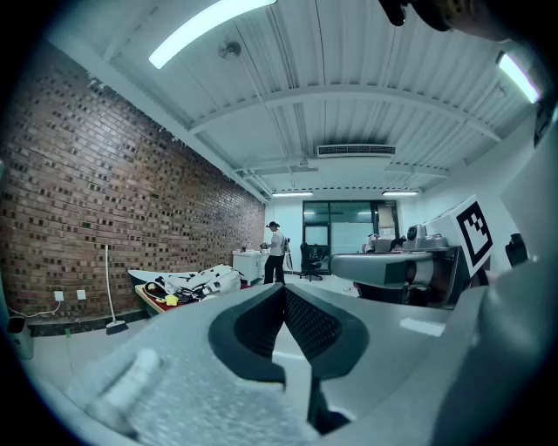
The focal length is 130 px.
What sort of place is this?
An indoor workspace or lab

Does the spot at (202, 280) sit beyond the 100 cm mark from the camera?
No

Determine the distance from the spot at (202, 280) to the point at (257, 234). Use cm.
My estimate is 337 cm.

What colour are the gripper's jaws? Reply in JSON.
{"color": "black"}

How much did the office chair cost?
Can't tell from the photo.

